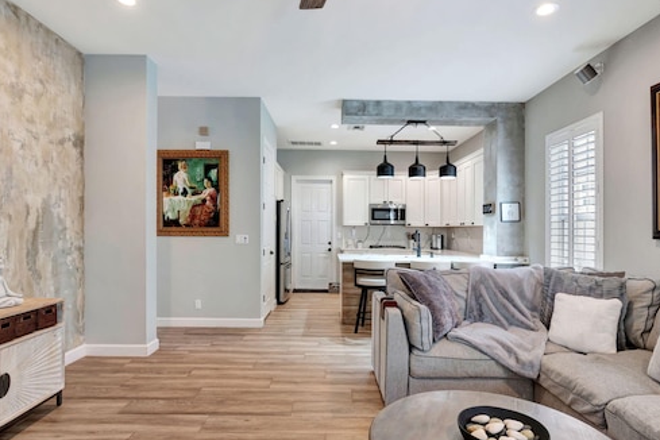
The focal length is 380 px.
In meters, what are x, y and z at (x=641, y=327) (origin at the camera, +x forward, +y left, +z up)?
(2.41, -2.03, -0.70)

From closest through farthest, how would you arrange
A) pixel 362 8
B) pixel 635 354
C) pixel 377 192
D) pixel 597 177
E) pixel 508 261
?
1. pixel 635 354
2. pixel 362 8
3. pixel 597 177
4. pixel 508 261
5. pixel 377 192

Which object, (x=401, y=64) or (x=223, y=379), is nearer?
(x=223, y=379)

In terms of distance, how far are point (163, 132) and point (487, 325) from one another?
4176mm

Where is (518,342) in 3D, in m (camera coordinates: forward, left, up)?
(2.50, -1.27, -0.83)

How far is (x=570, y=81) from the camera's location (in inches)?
153

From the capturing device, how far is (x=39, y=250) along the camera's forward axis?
122 inches

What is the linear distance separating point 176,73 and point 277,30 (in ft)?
4.78

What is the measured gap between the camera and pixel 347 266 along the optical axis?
4772mm

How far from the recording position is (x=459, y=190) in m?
6.30

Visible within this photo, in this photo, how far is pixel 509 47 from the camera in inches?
133

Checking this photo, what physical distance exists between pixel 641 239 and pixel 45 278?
4.88 metres

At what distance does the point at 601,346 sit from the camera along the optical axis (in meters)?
2.36

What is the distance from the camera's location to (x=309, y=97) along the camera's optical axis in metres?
4.64

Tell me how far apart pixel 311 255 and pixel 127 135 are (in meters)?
4.31

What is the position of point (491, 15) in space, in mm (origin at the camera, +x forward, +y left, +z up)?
(2871, -1215, 1527)

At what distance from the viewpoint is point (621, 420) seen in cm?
166

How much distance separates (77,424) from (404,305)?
222cm

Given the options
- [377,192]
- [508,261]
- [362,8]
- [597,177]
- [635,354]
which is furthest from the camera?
[377,192]

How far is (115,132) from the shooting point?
143 inches

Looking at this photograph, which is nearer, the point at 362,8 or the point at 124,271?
the point at 362,8

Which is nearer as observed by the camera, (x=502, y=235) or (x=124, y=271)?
(x=124, y=271)

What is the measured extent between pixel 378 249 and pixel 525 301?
4.15 m
